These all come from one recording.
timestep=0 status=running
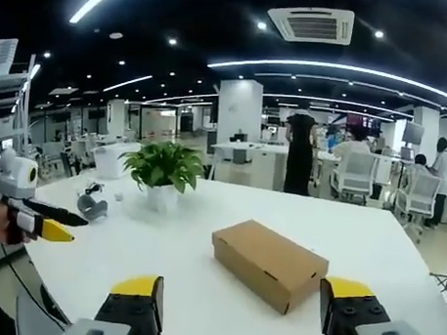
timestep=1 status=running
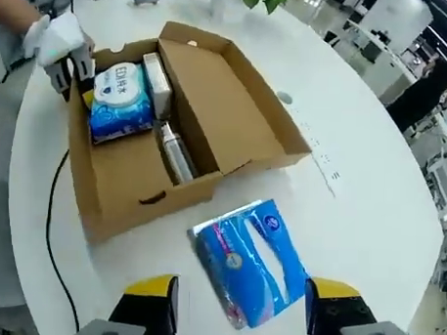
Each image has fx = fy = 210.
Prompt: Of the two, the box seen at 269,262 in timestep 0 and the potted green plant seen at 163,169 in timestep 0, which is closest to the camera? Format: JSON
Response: {"answer": "box"}

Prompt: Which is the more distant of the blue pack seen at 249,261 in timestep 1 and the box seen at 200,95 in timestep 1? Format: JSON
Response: {"answer": "box"}

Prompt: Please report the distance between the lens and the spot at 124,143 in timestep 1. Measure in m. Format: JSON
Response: {"answer_m": 0.29}

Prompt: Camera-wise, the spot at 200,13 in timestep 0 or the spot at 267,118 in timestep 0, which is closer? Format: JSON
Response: {"answer": "spot at 200,13 in timestep 0"}

